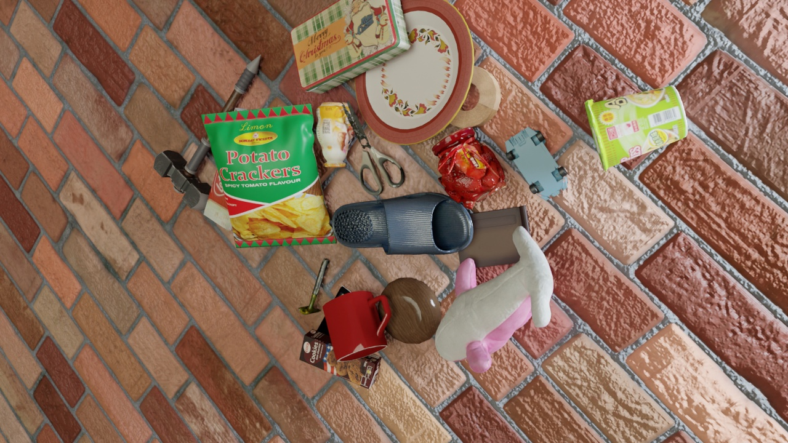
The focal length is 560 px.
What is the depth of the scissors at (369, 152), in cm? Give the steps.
Opposite edges: (342, 104), (404, 179)
Actual size across the view ≈ 16.1 cm
Apparent size = √((404 - 342)² + (179 - 104)²) = 97 px
Distance from the camera = focal length × actual size / apparent size = 560 × 16.1 / 97 = 92.9 cm
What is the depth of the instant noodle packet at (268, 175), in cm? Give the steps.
Opposite edges: (258, 108), (282, 245)
Actual size across the view ≈ 24.2 cm
Apparent size = √((282 - 258)² + (245 - 108)²) = 139 px
Distance from the camera = focal length × actual size / apparent size = 560 × 24.2 / 139 = 97.5 cm
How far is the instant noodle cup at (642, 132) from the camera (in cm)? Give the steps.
Opposite edges: (593, 137), (684, 110)
Actual size across the view ≈ 12.6 cm
Apparent size = √((684 - 593)² + (137 - 110)²) = 95 px
Distance from the camera = focal length × actual size / apparent size = 560 × 12.6 / 95 = 74.3 cm
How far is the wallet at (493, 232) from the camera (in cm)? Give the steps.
Opposite edges: (458, 255), (519, 255)
Actual size across the view ≈ 9.5 cm
Apparent size = 519 - 458 = 61 px
Distance from the camera = focal length × actual size / apparent size = 560 × 9.5 / 61 = 87.2 cm
